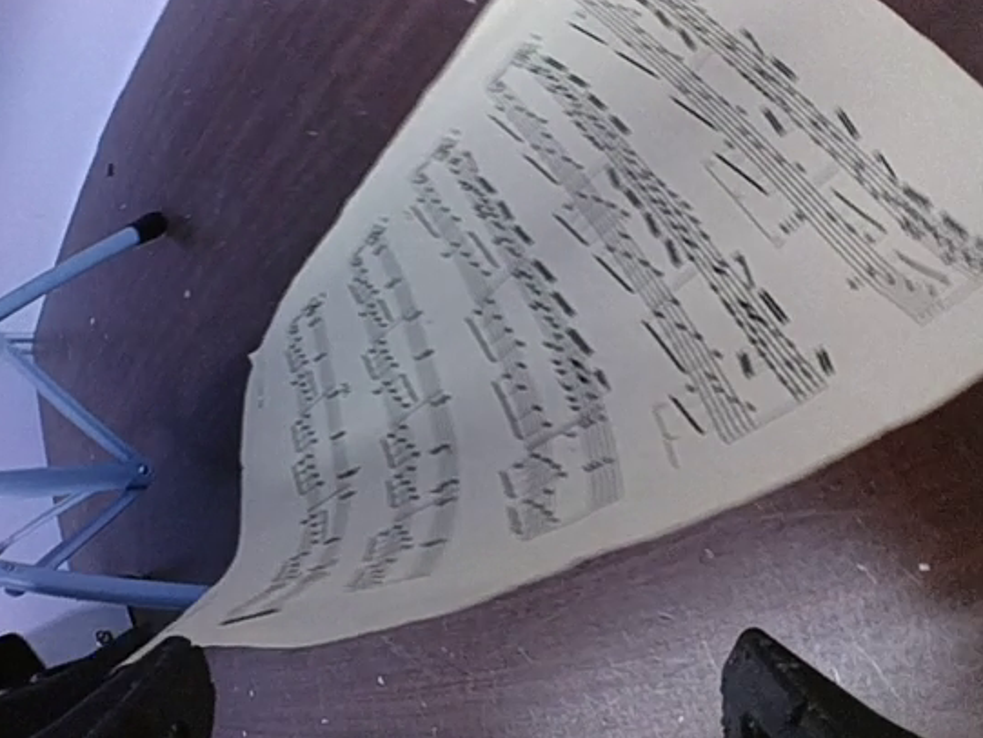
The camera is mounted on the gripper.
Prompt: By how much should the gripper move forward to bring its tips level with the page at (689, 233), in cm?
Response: roughly 10.2 cm

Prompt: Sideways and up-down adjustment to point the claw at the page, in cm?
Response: right 6.5 cm and up 5.1 cm

